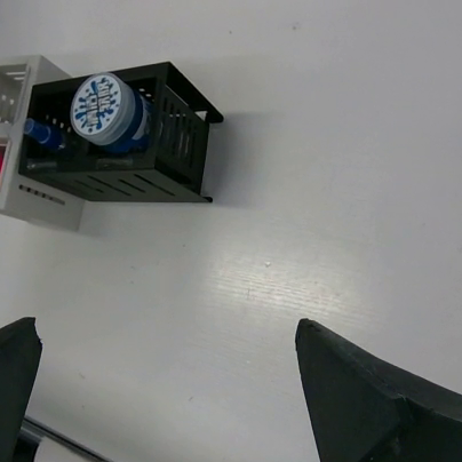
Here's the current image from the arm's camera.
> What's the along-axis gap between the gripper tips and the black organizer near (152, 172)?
10.6 inches.
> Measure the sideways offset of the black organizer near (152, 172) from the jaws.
Left 1.0 inches.
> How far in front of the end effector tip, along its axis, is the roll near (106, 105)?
11.7 inches.
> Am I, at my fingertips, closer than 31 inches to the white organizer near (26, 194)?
Yes.
